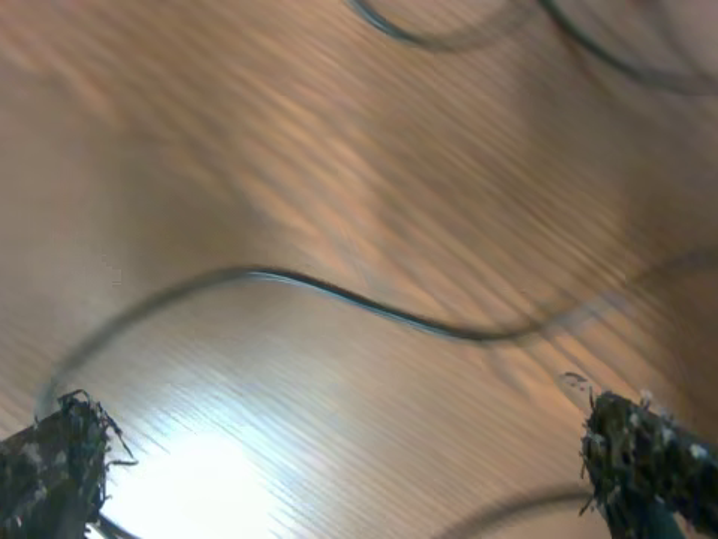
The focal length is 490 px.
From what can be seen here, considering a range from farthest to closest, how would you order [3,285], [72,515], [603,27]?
[603,27] → [3,285] → [72,515]

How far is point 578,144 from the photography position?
28.9cm

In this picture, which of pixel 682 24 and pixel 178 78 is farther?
pixel 682 24

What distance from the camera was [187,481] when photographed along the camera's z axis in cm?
27.0

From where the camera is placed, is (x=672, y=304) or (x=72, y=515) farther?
(x=672, y=304)

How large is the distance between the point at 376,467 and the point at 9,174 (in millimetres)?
269

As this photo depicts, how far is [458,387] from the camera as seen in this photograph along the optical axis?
0.926 ft

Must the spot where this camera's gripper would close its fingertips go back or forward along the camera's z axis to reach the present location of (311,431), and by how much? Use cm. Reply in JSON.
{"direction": "forward", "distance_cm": 18.1}

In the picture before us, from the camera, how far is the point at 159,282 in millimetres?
271

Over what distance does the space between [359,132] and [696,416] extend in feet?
0.843

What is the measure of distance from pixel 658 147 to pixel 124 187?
12.29 inches

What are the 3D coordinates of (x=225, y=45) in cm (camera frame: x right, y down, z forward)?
(-7.8, -13.0, 27.6)

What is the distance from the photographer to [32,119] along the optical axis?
0.267 metres

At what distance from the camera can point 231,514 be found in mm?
272

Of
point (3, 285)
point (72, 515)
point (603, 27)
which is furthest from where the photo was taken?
point (603, 27)

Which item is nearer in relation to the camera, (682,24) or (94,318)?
(94,318)

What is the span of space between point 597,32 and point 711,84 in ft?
0.244

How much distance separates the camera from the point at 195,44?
10.81 inches

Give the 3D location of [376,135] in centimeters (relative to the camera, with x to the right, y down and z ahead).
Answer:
(1.0, -7.7, 28.1)

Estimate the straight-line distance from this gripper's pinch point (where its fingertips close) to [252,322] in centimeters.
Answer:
18.8

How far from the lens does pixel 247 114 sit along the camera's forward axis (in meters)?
0.276

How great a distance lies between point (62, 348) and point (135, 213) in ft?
0.286

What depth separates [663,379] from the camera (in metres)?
0.291

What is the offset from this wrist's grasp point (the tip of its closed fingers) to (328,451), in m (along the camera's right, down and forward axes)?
(-0.012, 0.069, 0.181)

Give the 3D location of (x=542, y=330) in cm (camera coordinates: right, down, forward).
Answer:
(10.6, 3.5, 28.6)

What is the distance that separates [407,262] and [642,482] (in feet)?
0.672

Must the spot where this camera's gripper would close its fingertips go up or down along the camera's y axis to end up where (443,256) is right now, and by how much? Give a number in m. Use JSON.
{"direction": "up", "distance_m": 0.042}
